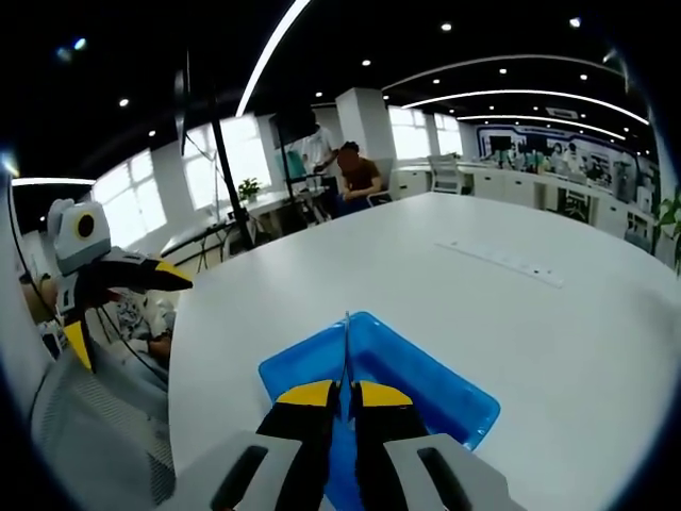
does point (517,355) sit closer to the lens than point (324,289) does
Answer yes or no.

Yes

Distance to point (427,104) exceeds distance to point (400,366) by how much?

~4.101 metres

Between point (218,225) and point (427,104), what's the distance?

~6.077 metres

